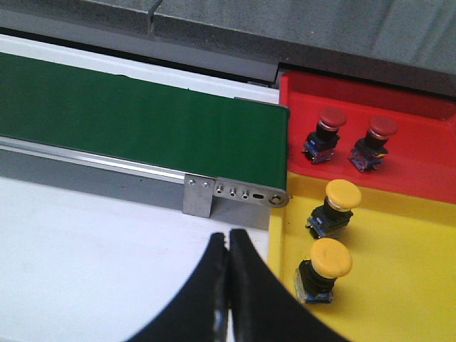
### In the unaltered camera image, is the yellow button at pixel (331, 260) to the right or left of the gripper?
right

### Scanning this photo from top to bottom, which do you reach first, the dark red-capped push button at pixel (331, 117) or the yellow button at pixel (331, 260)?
the dark red-capped push button

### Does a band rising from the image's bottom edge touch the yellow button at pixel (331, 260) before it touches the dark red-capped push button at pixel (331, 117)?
yes

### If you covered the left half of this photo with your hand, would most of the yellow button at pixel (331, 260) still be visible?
yes

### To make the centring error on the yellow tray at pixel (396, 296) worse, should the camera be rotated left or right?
left

